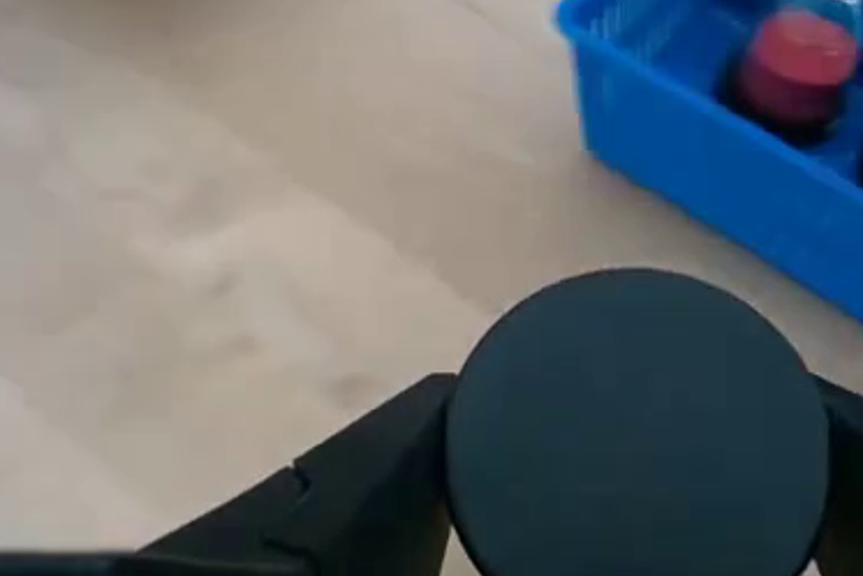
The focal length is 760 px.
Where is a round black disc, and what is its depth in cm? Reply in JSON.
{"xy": [642, 424], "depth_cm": 8.7}
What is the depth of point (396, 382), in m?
0.207
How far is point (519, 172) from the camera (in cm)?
24.6
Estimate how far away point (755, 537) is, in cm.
8.1
